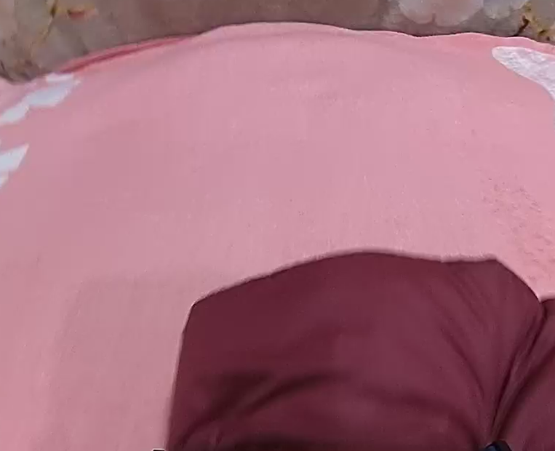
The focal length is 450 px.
The spot at (113,337) has a depth from the camera of 20.2 centimetres.
The Euclidean distance from the spot at (113,337) to the spot at (521,392) measures 17.6 centimetres.
Of the spot at (187,246) and the spot at (521,392), the lower depth value goes to the spot at (521,392).
The nearer to the camera, of the spot at (0,164) and the spot at (174,261), is the spot at (174,261).
The vector from the spot at (0,164) to the spot at (174,261) has a length of 27.1 centimetres.
From the spot at (187,246) to the spot at (118,29) it is 41.6 centimetres.
In the comparison between the spot at (82,243) and the spot at (118,29), the closer to the camera is the spot at (82,243).
